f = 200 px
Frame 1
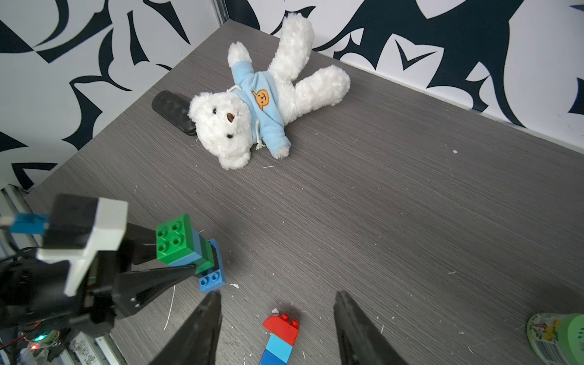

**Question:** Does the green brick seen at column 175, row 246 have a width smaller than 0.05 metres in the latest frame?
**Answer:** Yes.

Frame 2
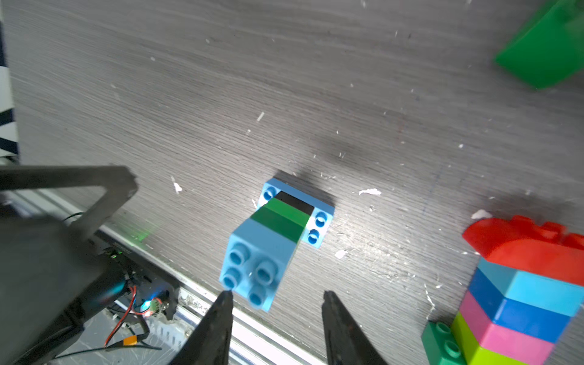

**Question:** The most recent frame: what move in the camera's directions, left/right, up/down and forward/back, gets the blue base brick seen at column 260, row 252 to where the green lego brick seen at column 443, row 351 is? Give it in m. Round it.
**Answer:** 0.13 metres right, 0.08 metres down and 0.05 metres forward.

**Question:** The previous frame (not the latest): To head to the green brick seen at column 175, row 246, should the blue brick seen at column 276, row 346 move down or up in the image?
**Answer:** Up.

